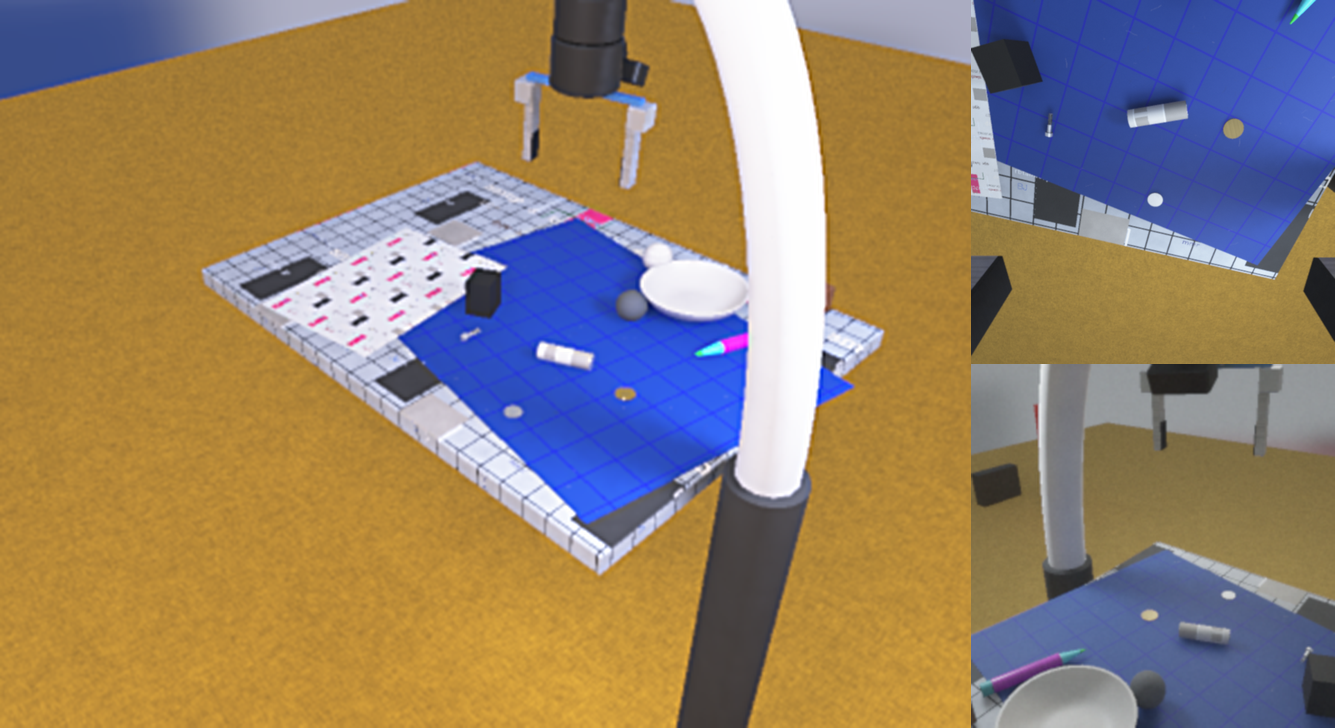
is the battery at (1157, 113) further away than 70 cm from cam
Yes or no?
no
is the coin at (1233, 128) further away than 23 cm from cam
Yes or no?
yes
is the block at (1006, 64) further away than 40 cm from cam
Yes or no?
no
